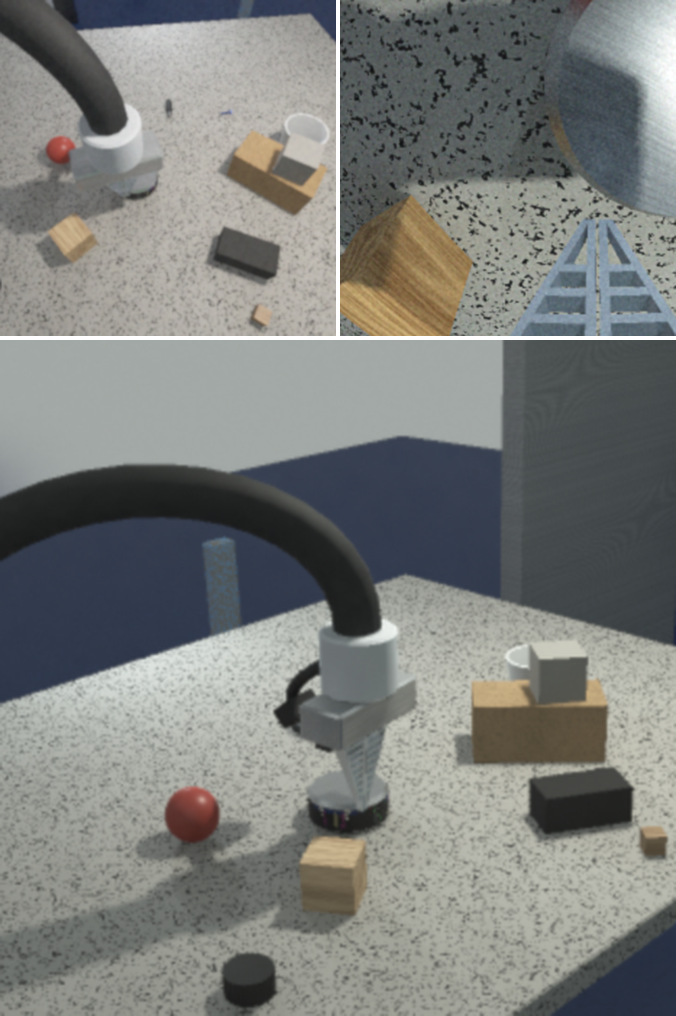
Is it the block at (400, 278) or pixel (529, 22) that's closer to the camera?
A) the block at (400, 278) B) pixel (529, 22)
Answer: B
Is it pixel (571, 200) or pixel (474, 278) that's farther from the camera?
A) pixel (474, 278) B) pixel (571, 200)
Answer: A
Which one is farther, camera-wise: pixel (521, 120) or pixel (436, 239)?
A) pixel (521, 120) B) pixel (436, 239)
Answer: B
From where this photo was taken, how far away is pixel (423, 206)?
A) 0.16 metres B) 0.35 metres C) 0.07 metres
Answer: A
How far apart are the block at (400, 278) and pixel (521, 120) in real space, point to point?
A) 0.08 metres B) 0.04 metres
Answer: A
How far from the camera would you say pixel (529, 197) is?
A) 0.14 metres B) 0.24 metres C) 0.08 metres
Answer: A
